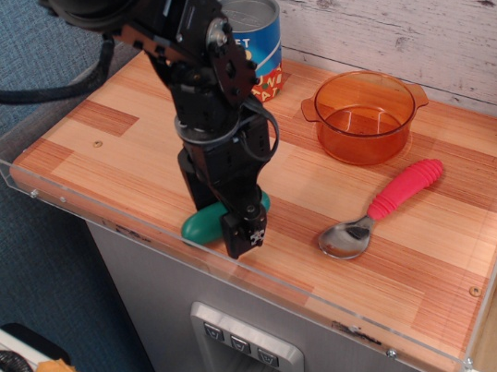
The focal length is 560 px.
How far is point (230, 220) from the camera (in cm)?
36.4
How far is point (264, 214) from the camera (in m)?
0.37
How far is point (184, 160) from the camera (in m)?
0.40
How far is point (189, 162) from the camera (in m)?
0.40
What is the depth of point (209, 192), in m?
0.43
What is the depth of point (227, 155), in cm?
35.5
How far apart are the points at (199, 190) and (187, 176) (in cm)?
2.0
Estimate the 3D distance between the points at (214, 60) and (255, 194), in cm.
10.3
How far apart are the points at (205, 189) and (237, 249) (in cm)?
6.6
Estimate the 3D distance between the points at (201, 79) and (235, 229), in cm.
10.3
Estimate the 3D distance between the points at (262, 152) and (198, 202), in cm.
8.8
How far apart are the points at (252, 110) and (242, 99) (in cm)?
1.7
